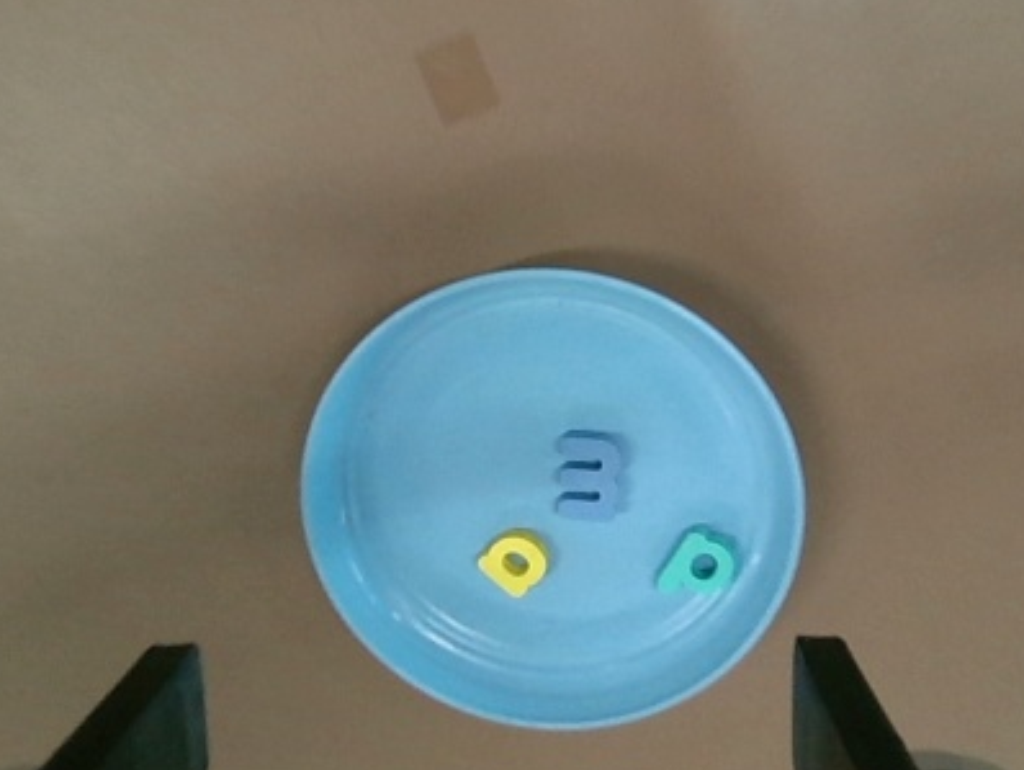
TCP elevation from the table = 24 centimetres
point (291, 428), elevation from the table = 0 centimetres
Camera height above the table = 38 centimetres
